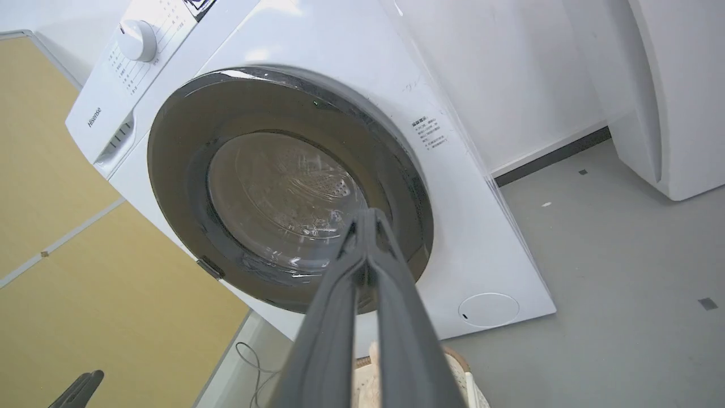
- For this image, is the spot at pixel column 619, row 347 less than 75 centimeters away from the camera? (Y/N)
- Y
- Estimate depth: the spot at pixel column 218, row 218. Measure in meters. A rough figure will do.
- Approximately 0.54 meters.
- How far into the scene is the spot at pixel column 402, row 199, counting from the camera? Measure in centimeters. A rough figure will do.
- Around 38 centimeters.
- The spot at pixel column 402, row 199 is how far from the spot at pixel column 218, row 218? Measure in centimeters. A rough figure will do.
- Looks like 38 centimeters.
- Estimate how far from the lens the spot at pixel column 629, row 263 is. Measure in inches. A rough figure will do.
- Estimated at 21 inches.
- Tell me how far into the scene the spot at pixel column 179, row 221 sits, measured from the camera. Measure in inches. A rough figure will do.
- 21 inches or so.
